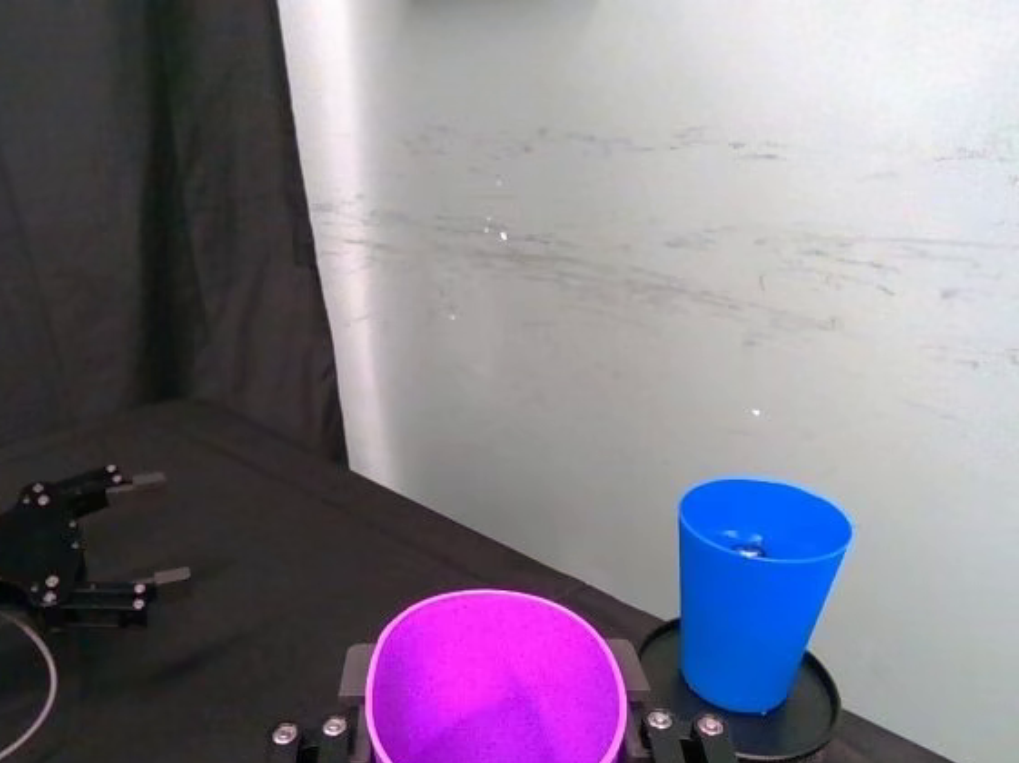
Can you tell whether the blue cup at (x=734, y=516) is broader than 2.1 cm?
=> yes
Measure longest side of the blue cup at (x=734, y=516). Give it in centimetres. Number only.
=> 9.4
